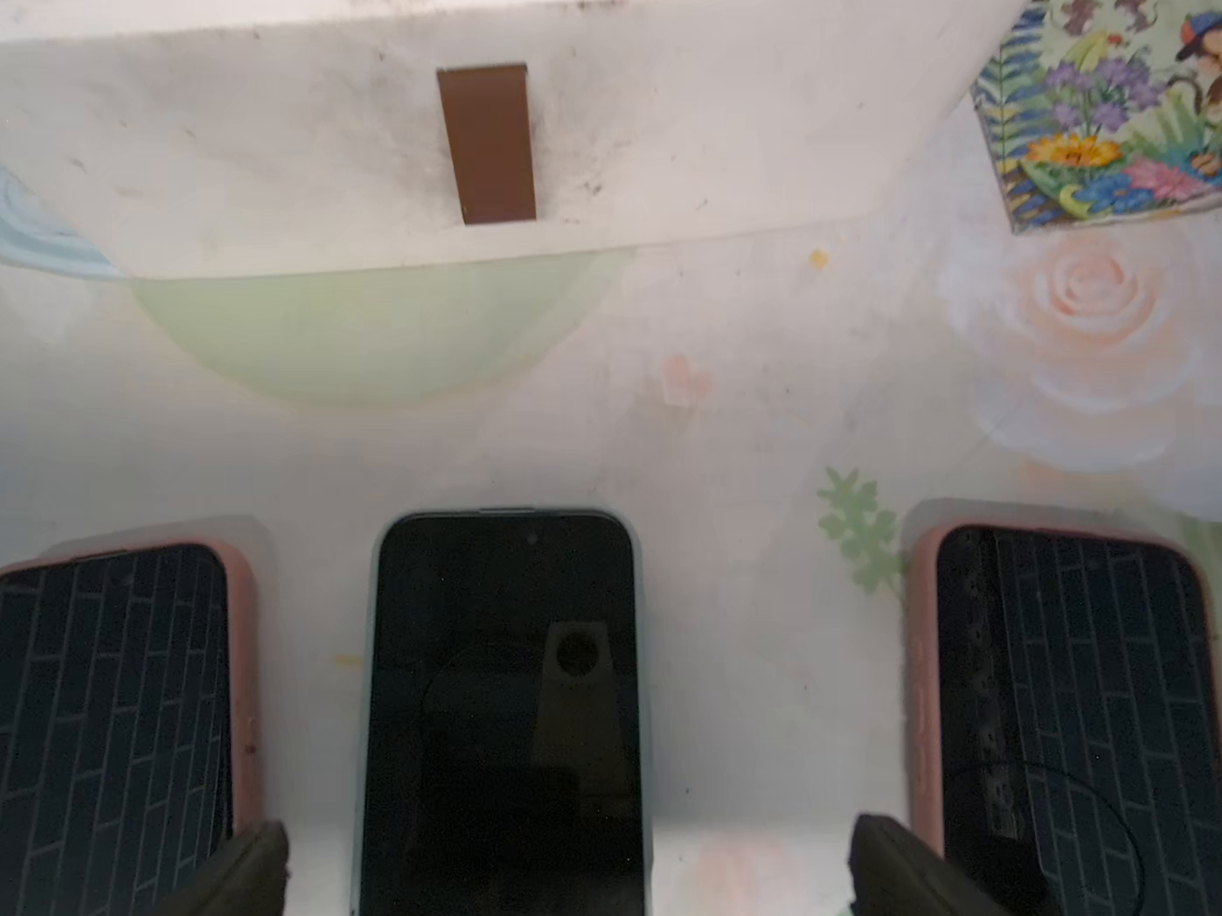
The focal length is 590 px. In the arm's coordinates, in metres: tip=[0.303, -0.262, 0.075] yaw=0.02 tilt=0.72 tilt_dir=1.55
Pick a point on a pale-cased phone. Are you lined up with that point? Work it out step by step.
Pale-cased phone: at (503, 733)
Going straight down, the gripper lands at: (562, 768)
Gap right in the picture ~ -0.016 m
Gap up in the picture ~ 0.008 m
Picture right, in the arm's axes = (cos(yaw), sin(yaw)) = (cos(0.02), sin(0.02)) = (1.000, 0.020)
Picture up, in the arm's axes = (-sin(yaw), cos(yaw)) = (-0.020, 1.000)
Move = gap right * picture right + gap up * picture up = -0.016 * (1.000, 0.020) + 0.008 * (-0.020, 1.000) = (-0.016, 0.008) m
Goal = tip + move = (0.303, -0.262) + (-0.016, 0.008) = (0.287, -0.254) m
Distance to move = sqrt((-0.016)**2 + 0.008**2) = 0.018 m
Lined up (within 0.02 m)? 0.018 < 0.02, so yes
